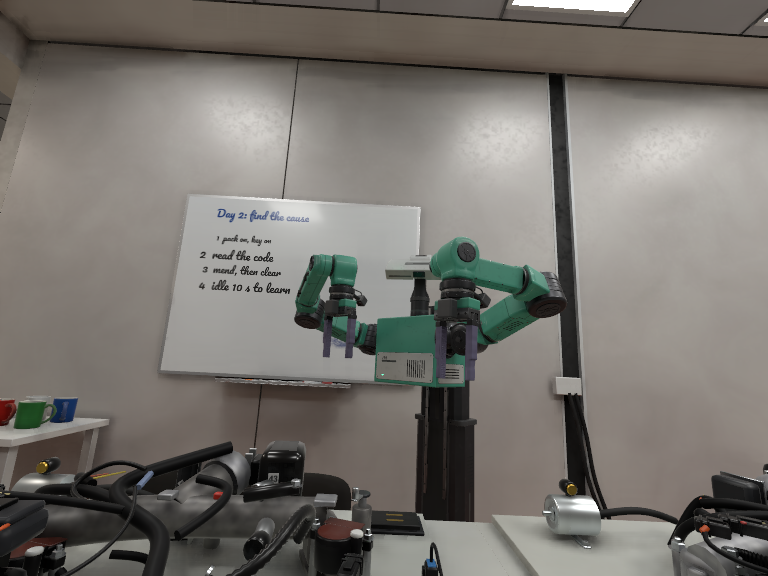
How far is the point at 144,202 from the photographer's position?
1.904m

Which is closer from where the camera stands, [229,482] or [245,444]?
[229,482]

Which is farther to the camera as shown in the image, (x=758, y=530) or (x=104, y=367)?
(x=104, y=367)

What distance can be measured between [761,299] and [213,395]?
9.024 feet

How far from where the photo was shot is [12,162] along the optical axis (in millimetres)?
1929

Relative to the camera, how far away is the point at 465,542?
0.654 metres

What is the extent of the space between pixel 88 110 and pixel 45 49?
1.578 feet

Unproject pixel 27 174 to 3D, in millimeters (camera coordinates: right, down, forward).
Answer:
(-1842, -586, 1918)

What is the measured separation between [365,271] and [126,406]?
49.74 inches

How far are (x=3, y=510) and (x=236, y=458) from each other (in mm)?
277

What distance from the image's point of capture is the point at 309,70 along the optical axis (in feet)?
6.853

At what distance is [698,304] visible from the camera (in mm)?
1873

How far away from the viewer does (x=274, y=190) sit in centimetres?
193.6

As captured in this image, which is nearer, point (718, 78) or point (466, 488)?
point (466, 488)

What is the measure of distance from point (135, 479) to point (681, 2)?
260.3 centimetres

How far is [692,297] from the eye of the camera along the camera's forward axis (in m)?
1.880

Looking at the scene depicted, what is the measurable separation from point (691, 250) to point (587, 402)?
0.988m

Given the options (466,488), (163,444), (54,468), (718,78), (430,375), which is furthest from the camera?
(718,78)

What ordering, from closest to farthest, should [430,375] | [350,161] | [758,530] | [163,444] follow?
[758,530] → [430,375] → [163,444] → [350,161]

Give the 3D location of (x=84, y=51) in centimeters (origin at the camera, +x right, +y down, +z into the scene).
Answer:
(-167.4, -132.2, 207.5)

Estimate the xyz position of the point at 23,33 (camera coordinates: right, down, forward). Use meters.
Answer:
(-1.983, -1.400, 2.042)

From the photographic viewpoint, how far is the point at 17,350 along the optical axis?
1.739 metres

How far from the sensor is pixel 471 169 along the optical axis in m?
1.991
